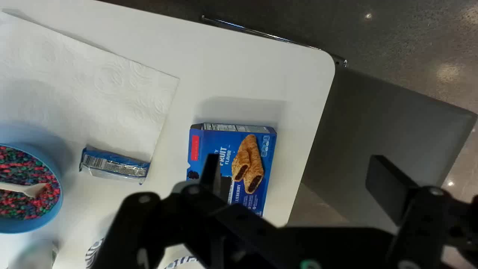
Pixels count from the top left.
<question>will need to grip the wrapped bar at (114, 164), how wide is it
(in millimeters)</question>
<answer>47 mm</answer>
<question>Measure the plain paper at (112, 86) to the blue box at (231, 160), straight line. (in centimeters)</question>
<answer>25.5 cm</answer>
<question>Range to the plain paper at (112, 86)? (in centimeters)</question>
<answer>48.3 cm</answer>
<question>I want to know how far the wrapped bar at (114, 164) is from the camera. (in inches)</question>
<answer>20.4 in</answer>
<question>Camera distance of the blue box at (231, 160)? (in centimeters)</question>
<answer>53.5 cm</answer>
